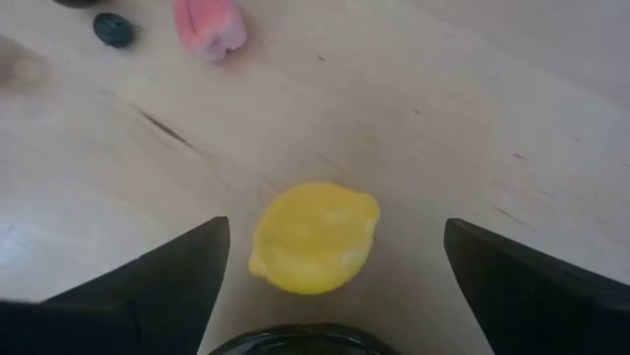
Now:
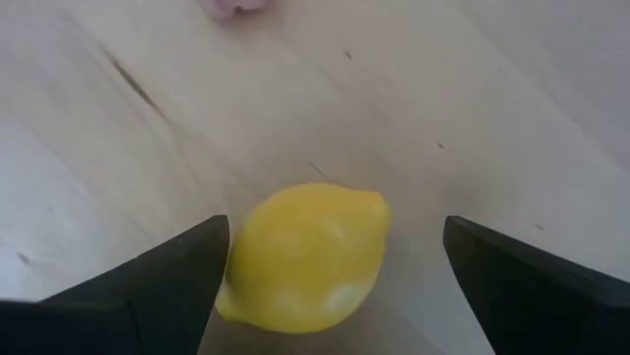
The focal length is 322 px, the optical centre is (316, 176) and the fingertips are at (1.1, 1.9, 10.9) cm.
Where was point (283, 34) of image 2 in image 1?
[268, 60]
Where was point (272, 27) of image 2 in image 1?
[258, 57]
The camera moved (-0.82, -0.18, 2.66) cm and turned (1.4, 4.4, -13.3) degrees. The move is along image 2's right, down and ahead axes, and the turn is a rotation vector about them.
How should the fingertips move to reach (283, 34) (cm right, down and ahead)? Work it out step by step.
Match in image 1: (268, 60)
Lens distortion: small
Corrected for the turn = (268, 60) rotated by (-1.4, -4.4, 13.3) degrees = (270, 57)
Shift in y = 57 - 34 = 23 px
Pixels from centre = 57 - 176 = -119 px
Depth = (focal length * move down - pixels from centre * move ahead) / shift = (322 * (-0.18) - (-119) * 2.66) / 23 = (-57.96 - (-316.54)) / 23 = 258.58 / 23 = 11.2 cm
Right of the camera = (x - centre x) * depth / focal length = (283 - 316) * 11.2 / 322 = -1.1 cm
Down from the camera = (y - centre y) * depth / focal length = (34 - 176) * 11.2 / 322 = -4.9 cm
Offset = (right, down, depth) - fingertips = (-1.1, -4.9, 11.2) - (1.1, 1.9, 10.9) = (-2.2, -6.8, 0.3) cm
If I closed now, would that point be between the fingertips? no
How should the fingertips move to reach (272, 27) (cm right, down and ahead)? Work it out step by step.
Match in image 1: (258, 57)
Lens distortion: small
Corrected for the turn = (258, 57) rotated by (-1.4, -4.4, 13.3) degrees = (261, 51)
Shift in y = 51 - 27 = 24 px
Pixels from centre = 51 - 176 = -125 px
Depth = (focal length * move down - pixels from centre * move ahead) / shift = (322 * (-0.18) - (-125) * 2.66) / 24 = (-57.96 - (-332.5)) / 24 = 274.54 / 24 = 11.4 cm
Right of the camera = (x - centre x) * depth / focal length = (272 - 316) * 11.4 / 322 = -1.6 cm
Down from the camera = (y - centre y) * depth / focal length = (27 - 176) * 11.4 / 322 = -5.3 cm
Offset = (right, down, depth) - fingertips = (-1.6, -5.3, 11.4) - (1.1, 1.9, 10.9) = (-2.7, -7.2, 0.5) cm
If I closed now, would that point be between the fingertips? no
